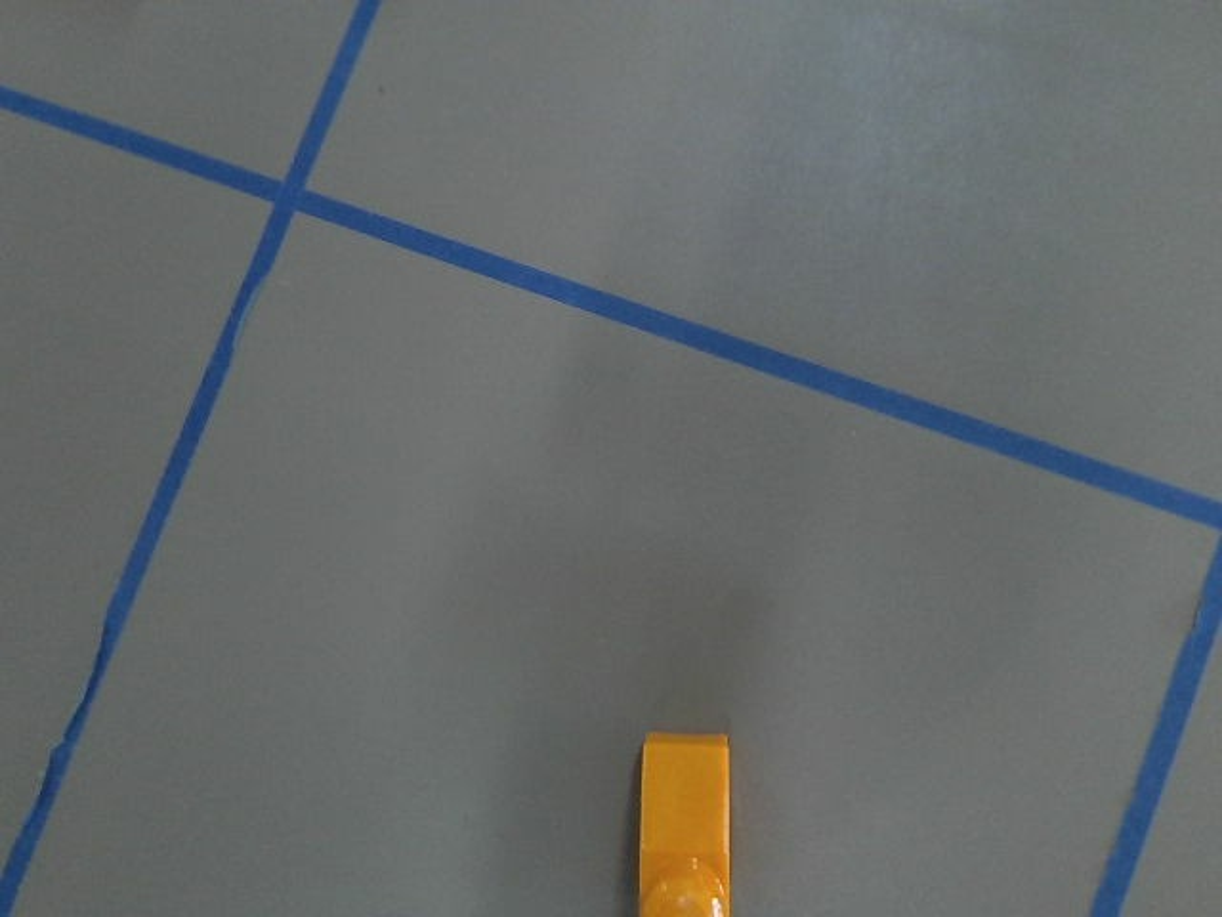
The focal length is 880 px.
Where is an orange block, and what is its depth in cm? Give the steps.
Position in the image: (684, 768)
Edge pixels: (640, 825), (728, 825)
Span in pixels = 728 − 640 = 88 px
Actual span ≈ 3.1 cm
Depth = focal length × actual span / span in pixels = 880 × 3.1 / 88 = 31.0 cm
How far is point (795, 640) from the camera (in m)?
0.344
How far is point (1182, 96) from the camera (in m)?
0.346
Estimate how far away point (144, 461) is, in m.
0.378
